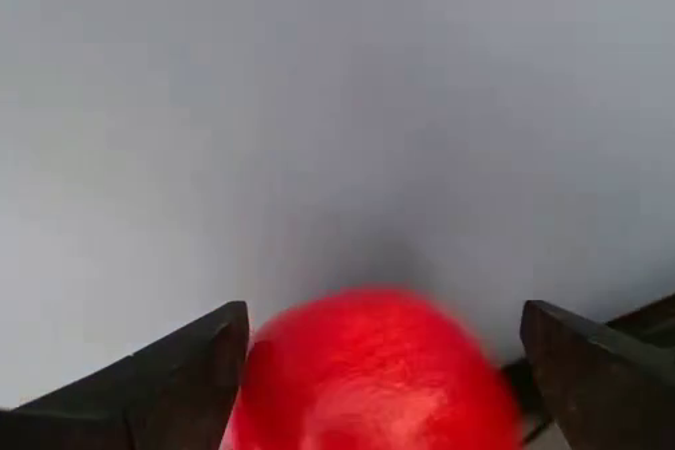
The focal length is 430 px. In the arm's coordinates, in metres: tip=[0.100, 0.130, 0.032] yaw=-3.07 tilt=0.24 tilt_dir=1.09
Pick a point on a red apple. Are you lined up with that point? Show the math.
Red apple: pixel (377, 390)
Where the gripper would land: (383, 316)
Error right in the picture ≈ -0.001 m
Error up in the picture ≈ -0.007 m
Picture right, in the arm's axes = (cos(yaw), sin(yaw)) = (cos(-3.07), sin(-3.07)) = (-0.997, -0.072)
Picture up, in the arm's axes = (-sin(yaw), cos(yaw)) = (0.072, -0.997)
Move = error right × picture right + error up × picture up = -0.001 × (-0.997, -0.072) + (-0.007) × (0.072, -0.997) = (0.000, 0.007) m
Target = tip + move = (0.100, 0.130) + (0.000, 0.007) = (0.100, 0.137) m
Length of the move = √(0.000² + 0.007²) = 0.007 m
Lined up (within 0.02 m)? 0.007 < 0.02, so yes
